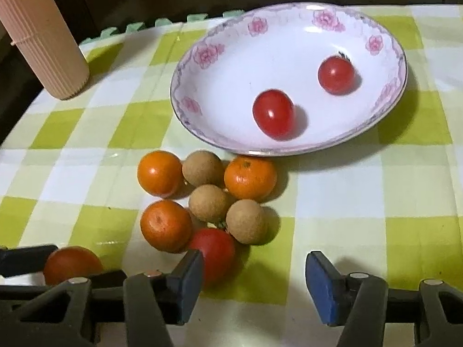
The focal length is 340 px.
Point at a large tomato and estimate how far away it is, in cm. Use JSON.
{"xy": [72, 264], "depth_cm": 17.5}
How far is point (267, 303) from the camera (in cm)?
18.0
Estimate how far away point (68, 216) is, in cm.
24.0
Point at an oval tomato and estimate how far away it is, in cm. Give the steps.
Position in the image: (213, 255)
Edges: (205, 228), (225, 277)
Apparent span = sqrt((225 - 205)^2 + (277 - 228)^2) = 53 px
Actual span: about 3.0 cm
Depth = focal length * actual span / apparent span = 340 * 3.0 / 53 = 19.2 cm
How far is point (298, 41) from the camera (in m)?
0.29
